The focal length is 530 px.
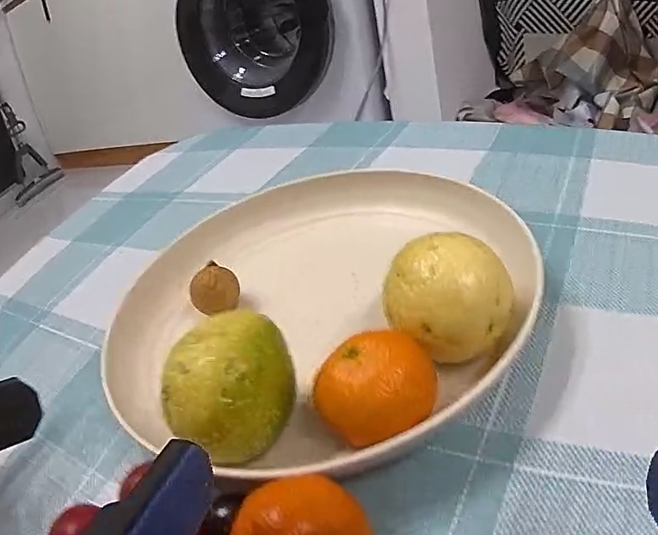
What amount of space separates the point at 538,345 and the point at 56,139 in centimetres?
248.5

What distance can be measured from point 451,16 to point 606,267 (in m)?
1.12

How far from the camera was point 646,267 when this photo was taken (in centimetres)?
21.8

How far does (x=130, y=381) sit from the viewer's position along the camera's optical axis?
0.715 ft

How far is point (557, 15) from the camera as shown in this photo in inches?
50.91

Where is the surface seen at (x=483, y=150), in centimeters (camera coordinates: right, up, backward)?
(10.6, 8.4, -35.4)

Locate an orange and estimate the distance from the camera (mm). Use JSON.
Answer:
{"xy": [376, 390], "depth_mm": 160}

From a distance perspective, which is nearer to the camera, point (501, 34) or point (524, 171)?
point (524, 171)

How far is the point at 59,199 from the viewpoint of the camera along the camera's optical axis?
1.97 metres

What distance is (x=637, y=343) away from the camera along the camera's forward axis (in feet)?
0.60

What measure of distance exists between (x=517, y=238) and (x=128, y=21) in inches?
68.01

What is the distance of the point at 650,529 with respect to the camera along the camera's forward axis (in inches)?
4.85

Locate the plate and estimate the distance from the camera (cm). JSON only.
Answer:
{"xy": [322, 199], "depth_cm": 30.7}

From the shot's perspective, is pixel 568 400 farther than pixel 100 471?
No

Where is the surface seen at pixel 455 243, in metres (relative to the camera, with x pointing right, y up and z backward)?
(0.044, 0.008, -0.181)

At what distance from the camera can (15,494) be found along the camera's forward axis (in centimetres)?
20.1

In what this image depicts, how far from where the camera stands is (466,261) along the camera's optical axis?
17.6 cm

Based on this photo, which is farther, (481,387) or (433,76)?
(433,76)

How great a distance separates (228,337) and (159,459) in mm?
75
